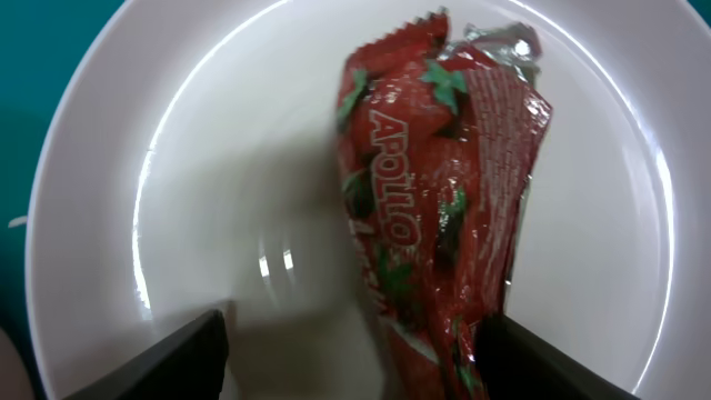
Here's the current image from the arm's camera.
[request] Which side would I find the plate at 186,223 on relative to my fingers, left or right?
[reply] left
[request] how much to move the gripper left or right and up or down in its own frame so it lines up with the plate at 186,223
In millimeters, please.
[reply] 48 to the left / 22 up
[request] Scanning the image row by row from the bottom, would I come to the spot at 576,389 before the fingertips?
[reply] yes
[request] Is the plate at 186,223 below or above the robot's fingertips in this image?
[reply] above
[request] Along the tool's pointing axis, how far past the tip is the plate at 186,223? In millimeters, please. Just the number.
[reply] 18
